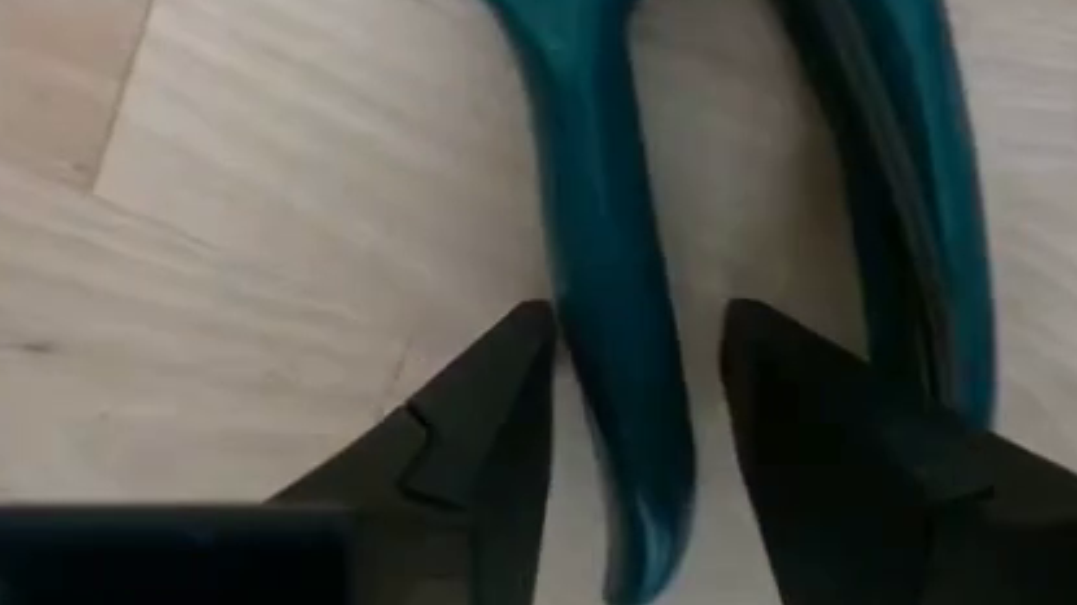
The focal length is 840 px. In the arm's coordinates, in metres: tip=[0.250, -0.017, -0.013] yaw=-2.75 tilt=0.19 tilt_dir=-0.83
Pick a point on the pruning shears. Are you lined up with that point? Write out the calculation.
Pruning shears: at (595, 86)
Going straight down, the gripper lands at: (634, 330)
Error right in the picture ≈ -0.005 m
Error up in the picture ≈ 0.032 m
Picture right, in the arm's axes = (cos(yaw), sin(yaw)) = (cos(-2.75), sin(-2.75)) = (-0.924, -0.382)
Picture up, in the arm's axes = (-sin(yaw), cos(yaw)) = (0.382, -0.924)
Move = error right * picture right + error up * picture up = -0.005 * (-0.924, -0.382) + 0.032 * (0.382, -0.924) = (0.017, -0.028) m
Goal = tip + move = (0.250, -0.017) + (0.017, -0.028) = (0.267, -0.045) m
Distance to move = sqrt(0.017^2 + (-0.028)^2) = 0.033 m
Lined up (within 0.02 m)? 0.033 >= 0.02, so no
